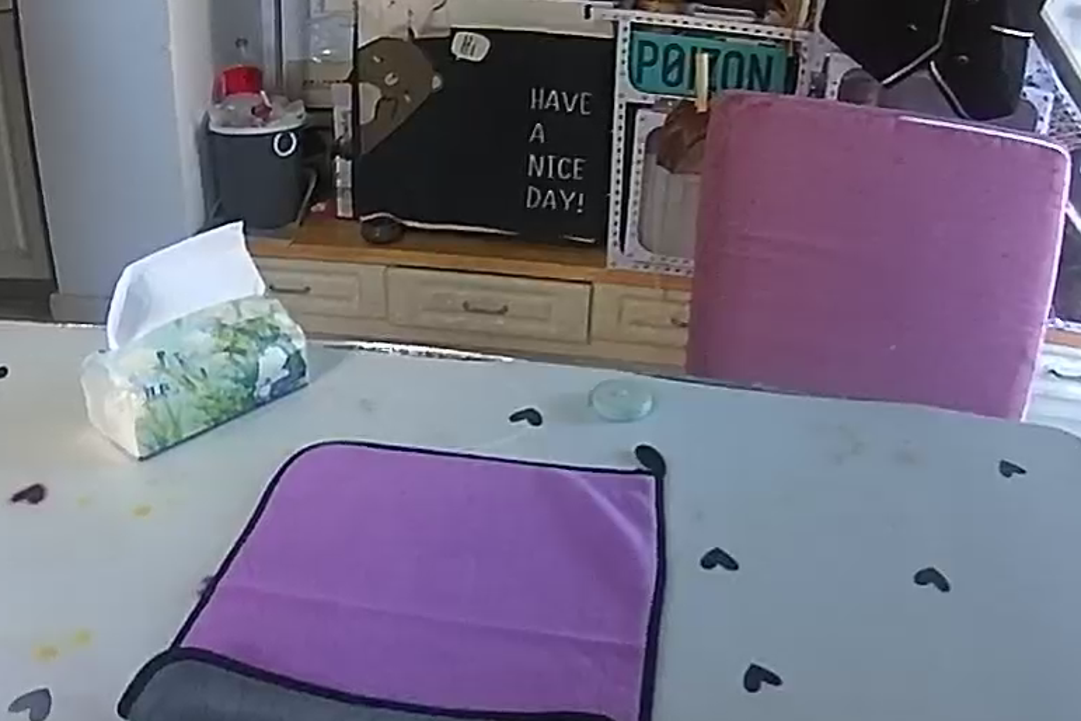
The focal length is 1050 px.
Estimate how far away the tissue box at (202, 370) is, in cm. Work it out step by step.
Physical size ≈ 19.3 cm
Opposite edges: (89, 419), (300, 329)
Apparent size = √((300 − 89)² + (419 − 329)²) = 229 px
Depth = focal length × physical size / apparent size = 1050 × 19.3 / 229 = 88.5 cm
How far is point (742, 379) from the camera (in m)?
2.081
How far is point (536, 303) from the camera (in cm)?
239.8
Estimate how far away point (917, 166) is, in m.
1.822
